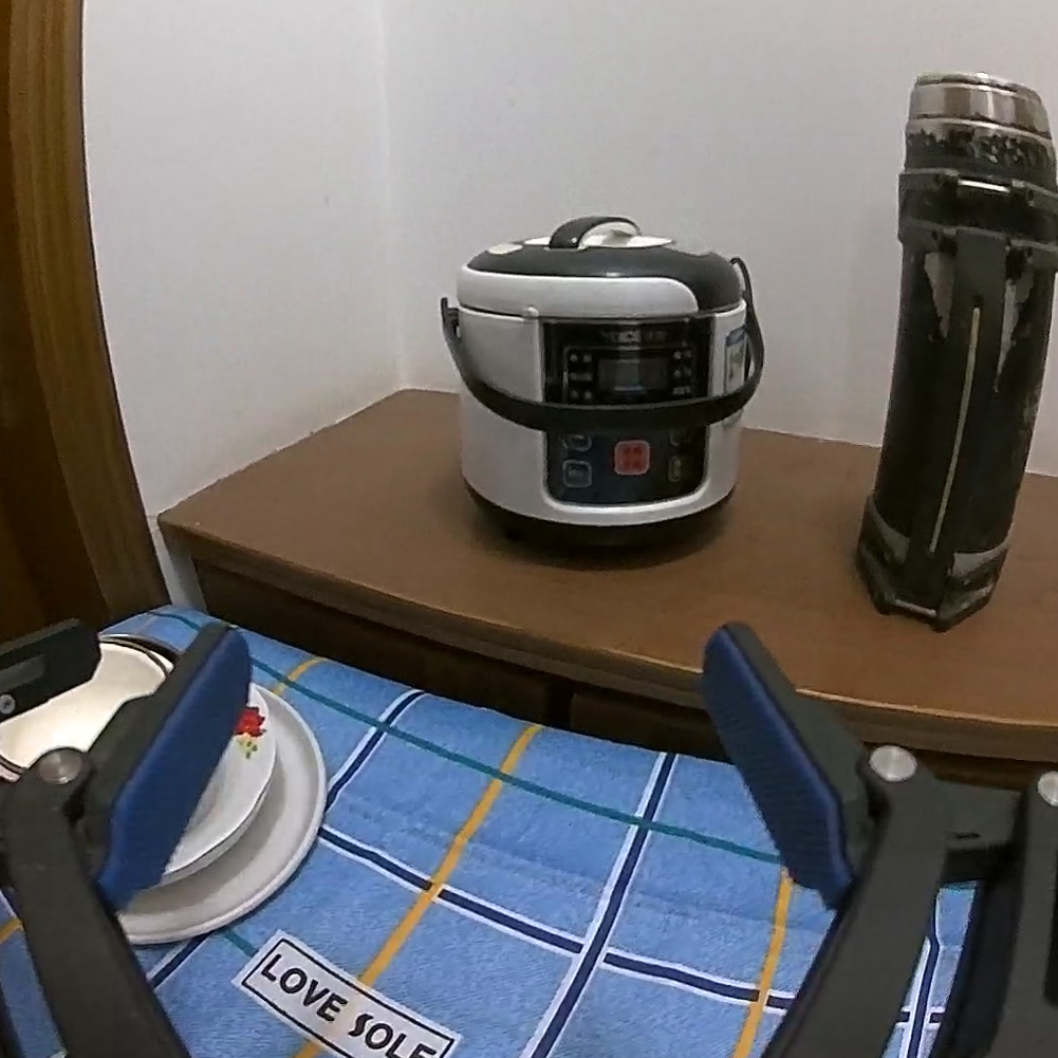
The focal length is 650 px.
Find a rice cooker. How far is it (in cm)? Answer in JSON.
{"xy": [606, 352], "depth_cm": 36.9}
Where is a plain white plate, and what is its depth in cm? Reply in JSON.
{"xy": [259, 862], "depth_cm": 26.4}
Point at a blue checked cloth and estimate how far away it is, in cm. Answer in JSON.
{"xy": [588, 906], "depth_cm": 23.7}
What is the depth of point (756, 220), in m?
0.576
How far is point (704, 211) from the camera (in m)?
0.597
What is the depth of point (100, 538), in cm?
46.6
